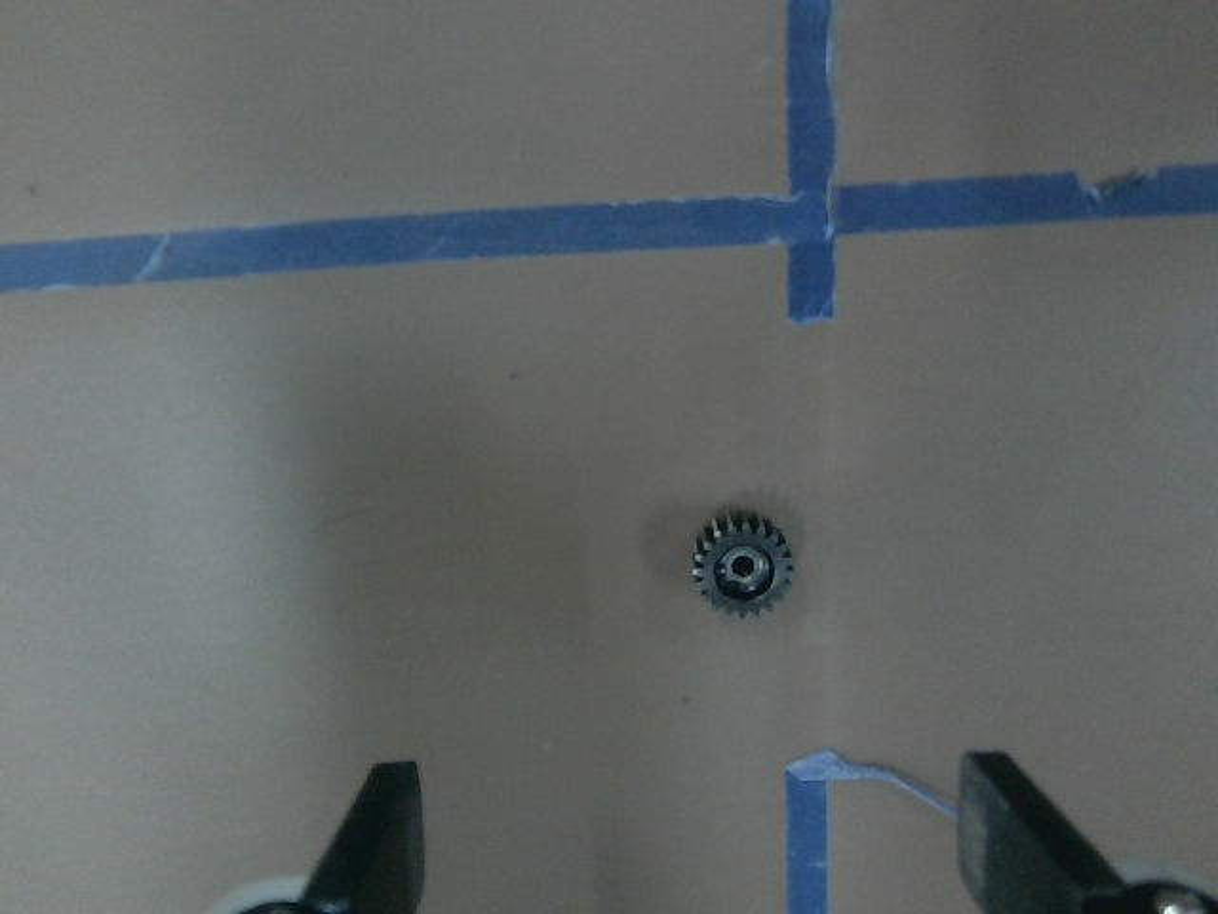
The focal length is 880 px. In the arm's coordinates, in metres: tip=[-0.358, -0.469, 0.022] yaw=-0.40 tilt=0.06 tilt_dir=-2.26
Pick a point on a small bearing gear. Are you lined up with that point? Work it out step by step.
Small bearing gear: at (743, 556)
Going straight down, the gripper lands at: (671, 672)
Error right in the picture ≈ 0.015 m
Error up in the picture ≈ 0.030 m
Picture right, in the arm's axes = (cos(yaw), sin(yaw)) = (cos(-0.40), sin(-0.40)) = (0.921, -0.389)
Picture up, in the arm's axes = (-sin(yaw), cos(yaw)) = (0.389, 0.921)
Move = error right × picture right + error up × picture up = 0.015 × (0.921, -0.389) + 0.030 × (0.389, 0.921) = (0.025, 0.022) m
Goal = tip + move = (-0.358, -0.469) + (0.025, 0.022) = (-0.333, -0.447) m
Distance to move = √(0.025² + 0.022²) = 0.033 m
Lined up (within 0.02 m)? 0.033 ≥ 0.02, so no
